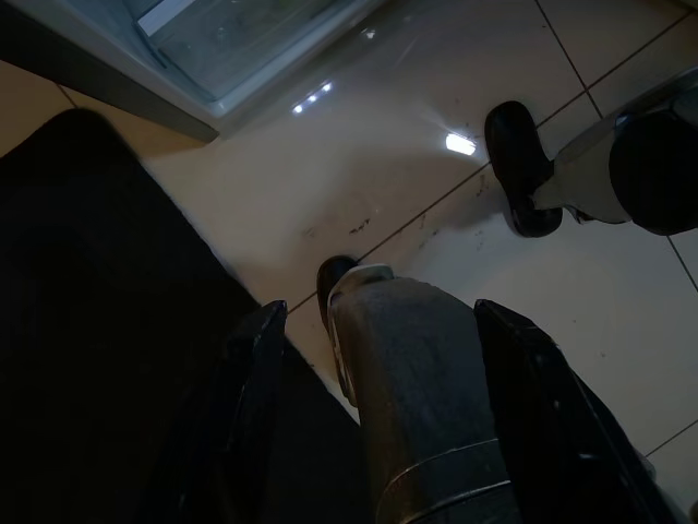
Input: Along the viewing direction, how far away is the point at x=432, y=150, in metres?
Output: About 0.604 metres from the camera.
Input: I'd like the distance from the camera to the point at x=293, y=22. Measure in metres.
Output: Maybe 0.432 metres.
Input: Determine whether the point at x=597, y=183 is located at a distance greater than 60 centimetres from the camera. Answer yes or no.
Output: no
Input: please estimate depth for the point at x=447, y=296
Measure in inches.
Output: It's 8.6 inches away.
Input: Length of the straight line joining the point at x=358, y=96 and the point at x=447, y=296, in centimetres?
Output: The distance is about 43.6 centimetres.
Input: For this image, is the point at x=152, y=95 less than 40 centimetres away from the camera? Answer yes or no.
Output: yes
